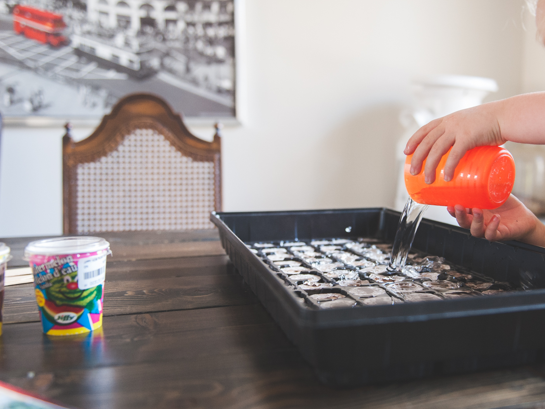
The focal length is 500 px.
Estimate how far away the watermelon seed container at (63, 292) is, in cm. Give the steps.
Endpoints: (66, 237), (66, 335)
Actual size ~ 10.5 cm
Size in pixels = 335 - 237 = 98 px
Depth = focal length * actual size / size in pixels = 500 * 10.5 / 98 = 53.6 cm
